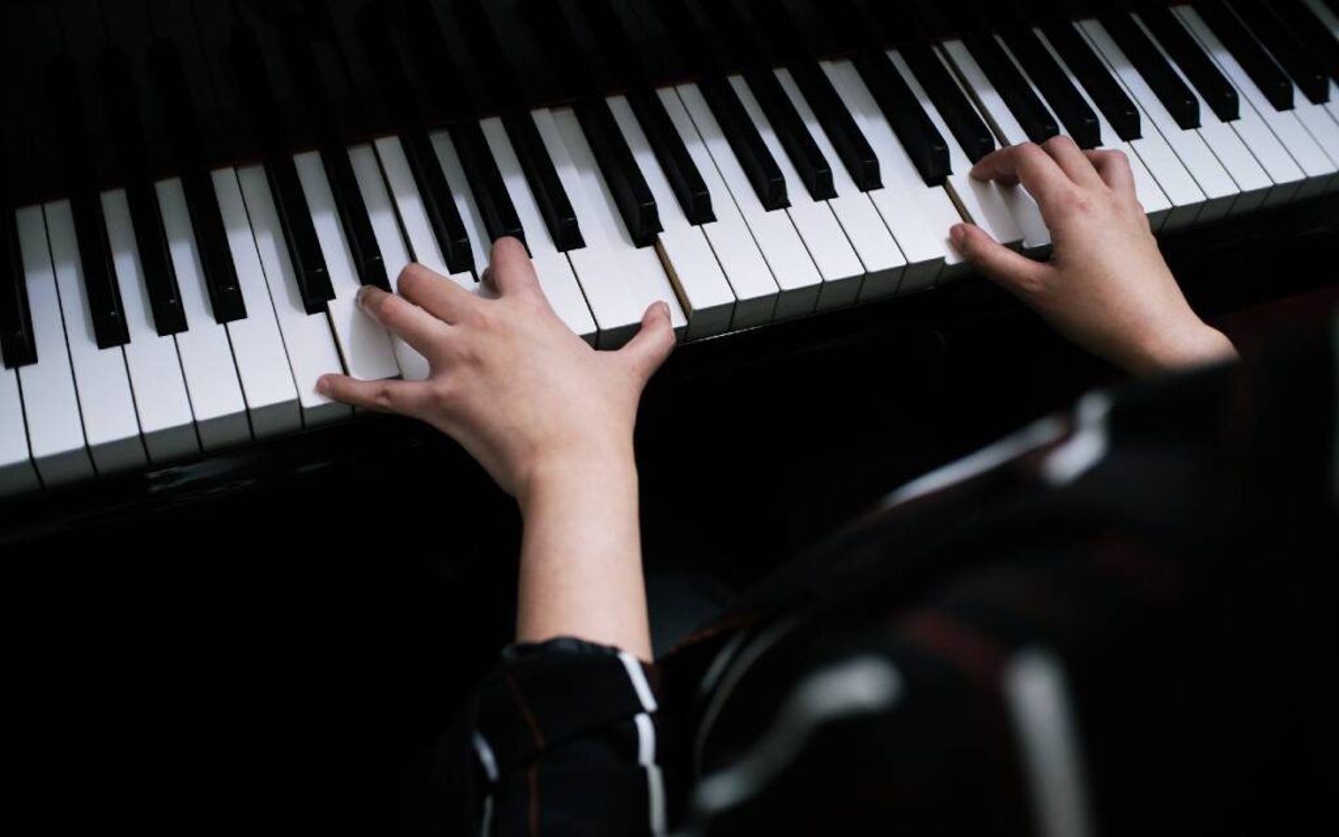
Camera-to-point <237, 552> range? In mm, please.
Around 1002 mm.
Okay, point <876, 289> versus point <528, 689>: which one's closer to the camera?
Point <528, 689>.
distance from camera to the white key at <49, 368>? In mm, please.
Around 798 mm.
Give the 3D distance separating point <216, 13> and the white key at <49, 368>. In mm, please.
Around 178 mm.
Please verify whether the lens is less than 380 mm from point <216, 13>. True or false?
False.
